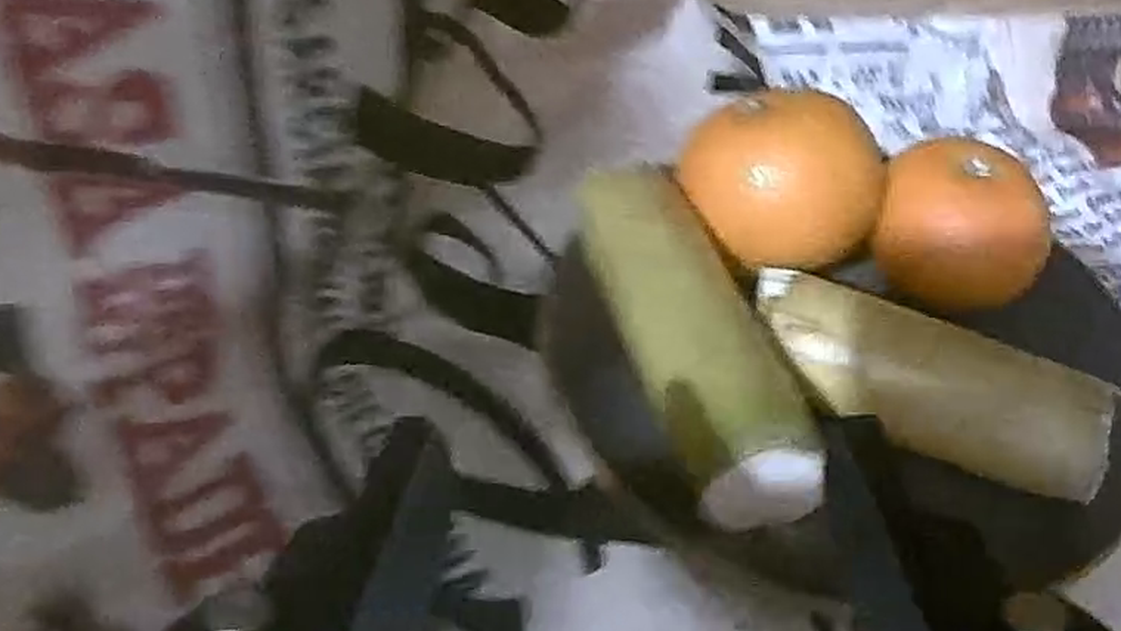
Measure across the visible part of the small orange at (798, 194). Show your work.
Physical size ≈ 6.0 cm
Edge pixels: (736, 99), (841, 260)
Size in the image = √((841 − 736)² + (260 − 99)²) = 192 px
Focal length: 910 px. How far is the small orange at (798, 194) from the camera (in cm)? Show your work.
Depth = focal length × physical size ÷ size in the image = 910 × 6.0 ÷ 192 = 28.4 cm
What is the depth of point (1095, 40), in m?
0.422
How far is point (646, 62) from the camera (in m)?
0.314
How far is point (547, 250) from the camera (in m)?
0.296
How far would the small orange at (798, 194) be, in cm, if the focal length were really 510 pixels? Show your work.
Depth = focal length × physical size ÷ size in the image = 510 × 6.0 ÷ 192 = 15.9 cm
